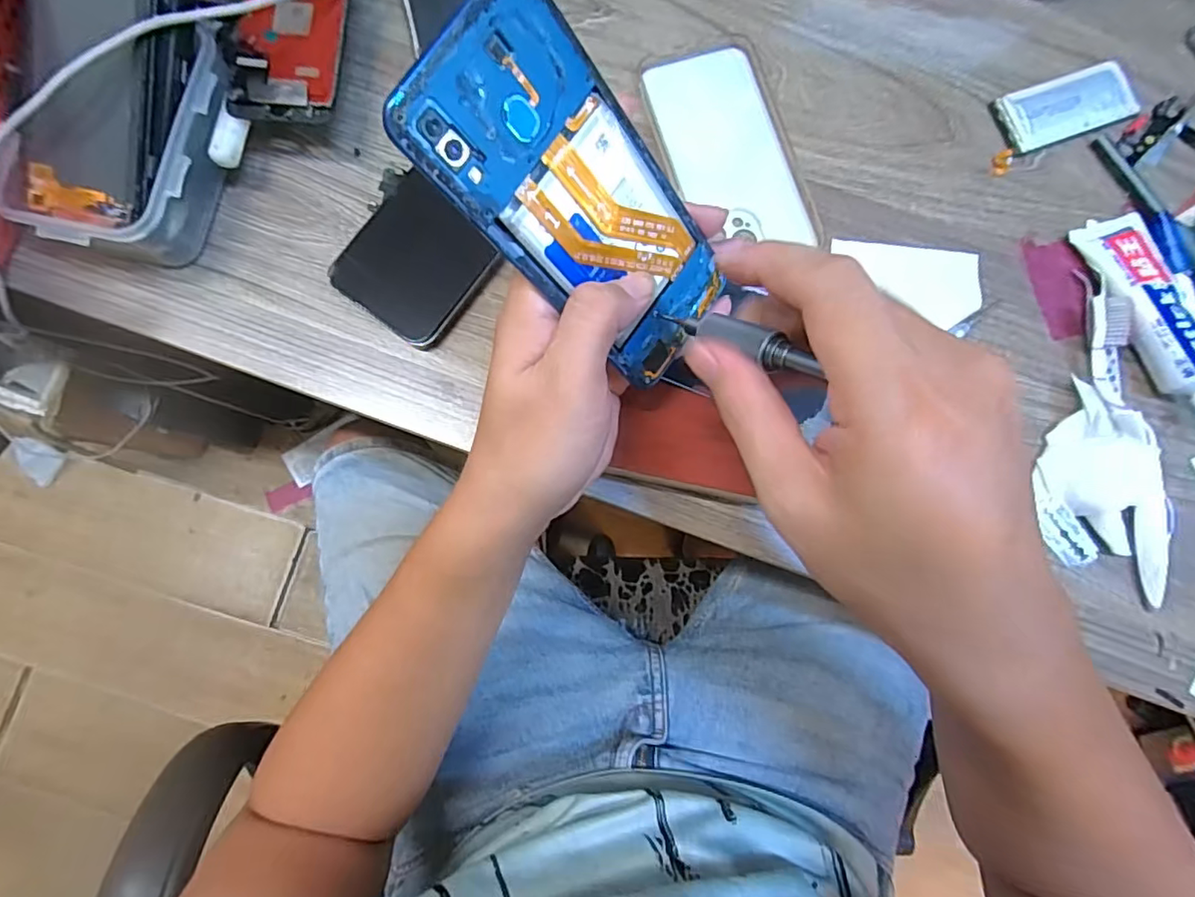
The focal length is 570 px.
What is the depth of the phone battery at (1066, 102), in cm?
37.5
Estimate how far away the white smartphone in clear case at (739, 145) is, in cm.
37.0
